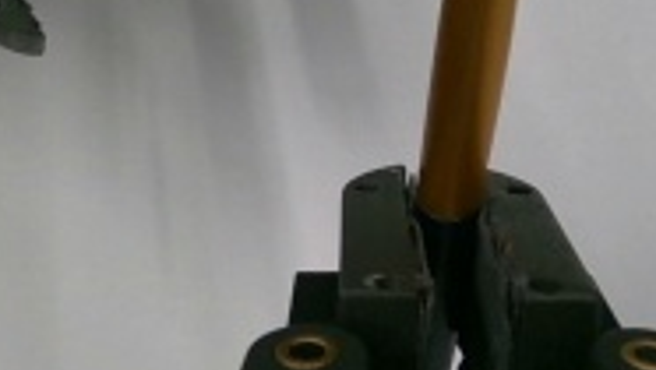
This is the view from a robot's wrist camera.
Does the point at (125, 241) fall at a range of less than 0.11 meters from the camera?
no
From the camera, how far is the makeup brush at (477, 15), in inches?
The depth is 3.2 inches.
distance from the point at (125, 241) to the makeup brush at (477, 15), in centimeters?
About 18.7 centimeters.
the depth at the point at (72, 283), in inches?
Roughly 9.6 inches from the viewpoint.
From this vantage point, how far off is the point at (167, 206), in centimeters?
Maybe 25.1 centimeters.
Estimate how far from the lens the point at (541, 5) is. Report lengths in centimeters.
Maybe 26.6 centimeters.
